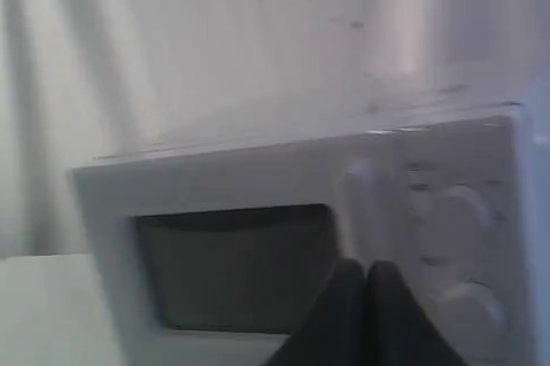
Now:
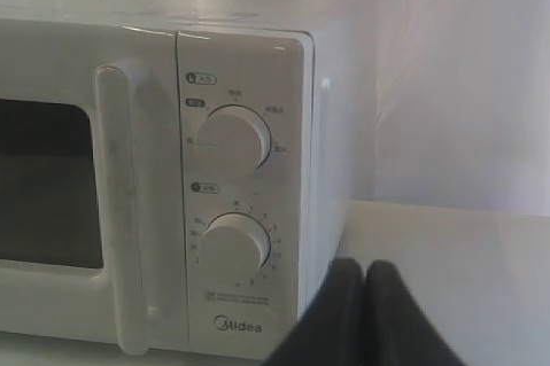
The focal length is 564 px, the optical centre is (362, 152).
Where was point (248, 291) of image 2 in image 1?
[489, 353]
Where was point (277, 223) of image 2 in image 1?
[507, 288]
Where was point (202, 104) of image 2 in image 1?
[427, 188]
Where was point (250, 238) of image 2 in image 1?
[484, 304]
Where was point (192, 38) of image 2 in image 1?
[414, 131]
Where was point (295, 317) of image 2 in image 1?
out of view
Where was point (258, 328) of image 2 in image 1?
out of view
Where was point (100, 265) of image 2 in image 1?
hidden
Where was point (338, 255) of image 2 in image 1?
out of view
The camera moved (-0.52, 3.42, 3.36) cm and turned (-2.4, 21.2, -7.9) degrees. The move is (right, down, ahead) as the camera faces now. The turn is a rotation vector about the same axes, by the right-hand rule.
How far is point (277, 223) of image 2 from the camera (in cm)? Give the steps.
In image 1: (507, 288)
Lens distortion: small
Corrected for the turn = (507, 288) rotated by (2.4, -21.2, 7.9) degrees = (277, 265)
Disparity in y = 265 − 223 = 42 px
Pixels from centre = 265 − 152 = 113 px
Depth = (focal length × move down − pixels from centre × move ahead) ÷ disparity = (564 × 3.42 − 113 × 3.36) ÷ 42 = (1928.88 − 379.68) ÷ 42 = 1549.2 ÷ 42 = 36.9 cm
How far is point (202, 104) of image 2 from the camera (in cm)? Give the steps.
In image 1: (427, 188)
Lens distortion: small
Corrected for the turn = (427, 188) rotated by (2.4, -21.2, 7.9) degrees = (211, 159)
Disparity in y = 159 − 104 = 55 px
Pixels from centre = 159 − 152 = 7 px
Depth = (focal length × move down − pixels from centre × move ahead) ÷ disparity = (564 × 3.42 − 7 × 3.36) ÷ 55 = (1928.88 − 23.52) ÷ 55 = 1905.36 ÷ 55 = 34.6 cm
